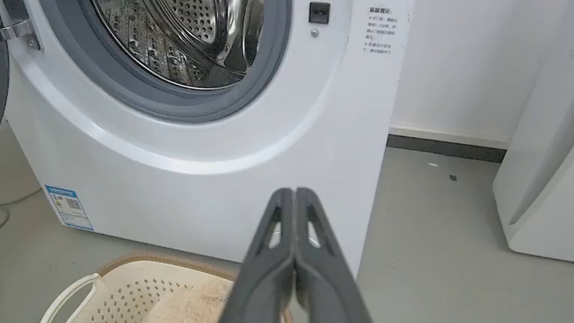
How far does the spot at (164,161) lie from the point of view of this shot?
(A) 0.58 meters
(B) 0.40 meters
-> A
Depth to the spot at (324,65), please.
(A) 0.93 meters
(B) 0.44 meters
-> B
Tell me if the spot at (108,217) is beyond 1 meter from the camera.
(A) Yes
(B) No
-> B
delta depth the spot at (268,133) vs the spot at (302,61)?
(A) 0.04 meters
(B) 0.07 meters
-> B
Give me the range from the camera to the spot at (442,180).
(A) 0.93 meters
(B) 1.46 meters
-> A
